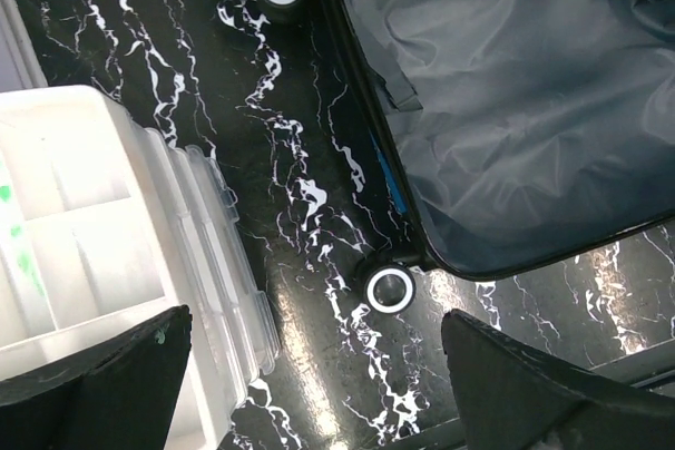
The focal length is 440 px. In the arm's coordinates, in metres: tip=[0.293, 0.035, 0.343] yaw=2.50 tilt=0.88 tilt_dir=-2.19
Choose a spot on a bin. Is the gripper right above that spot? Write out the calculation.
Bin: pixel (64, 246)
Spot straight below the gripper: (323, 283)
Offset right in the image ≈ -0.160 m
Offset up in the image ≈ 0.028 m
Image right, in the arm's axes = (cos(yaw), sin(yaw)) = (cos(2.50), sin(2.50)) = (-0.801, 0.598)
Image up, in the arm's axes = (-sin(yaw), cos(yaw)) = (-0.598, -0.801)
Move = offset right × image right + offset up × image up = -0.160 × (-0.801, 0.598) + 0.028 × (-0.598, -0.801) = (0.111, -0.118) m
Goal = tip + move = (0.293, 0.035) + (0.111, -0.118) = (0.404, -0.083) m
Length of the move = √(0.111² + (-0.118)²) = 0.162 m
Lined up (within 0.02 m)? 0.162 ≥ 0.02, so no
